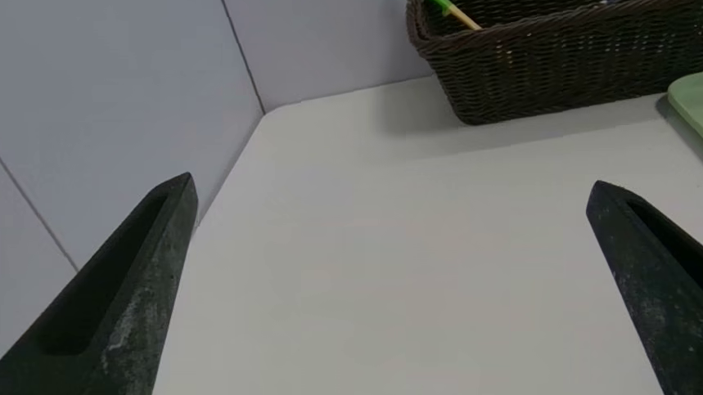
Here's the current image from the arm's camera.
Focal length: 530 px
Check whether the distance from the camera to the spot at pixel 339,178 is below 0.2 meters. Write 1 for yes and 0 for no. 0
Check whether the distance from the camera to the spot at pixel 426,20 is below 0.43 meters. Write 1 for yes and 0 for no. 0
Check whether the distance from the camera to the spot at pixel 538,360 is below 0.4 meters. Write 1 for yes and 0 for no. 1
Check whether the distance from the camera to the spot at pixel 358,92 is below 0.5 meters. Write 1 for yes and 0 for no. 0
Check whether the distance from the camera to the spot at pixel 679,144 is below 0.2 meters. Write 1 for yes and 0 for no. 0
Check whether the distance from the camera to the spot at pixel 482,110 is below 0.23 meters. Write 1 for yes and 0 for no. 0
